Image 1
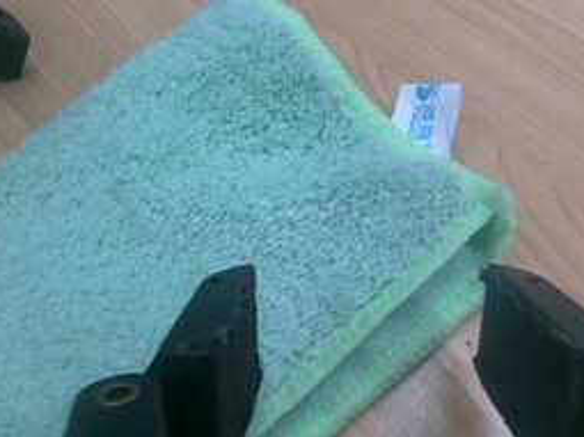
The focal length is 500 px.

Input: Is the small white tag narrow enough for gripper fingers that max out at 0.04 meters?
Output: yes
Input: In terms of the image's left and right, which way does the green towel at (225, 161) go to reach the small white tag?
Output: right
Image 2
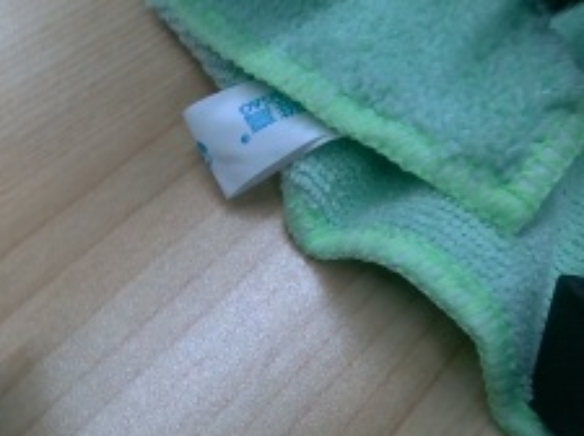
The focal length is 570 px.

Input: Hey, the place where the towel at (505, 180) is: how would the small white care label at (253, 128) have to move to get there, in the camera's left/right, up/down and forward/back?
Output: right by 0.041 meters; down by 0.013 meters; back by 0.015 meters
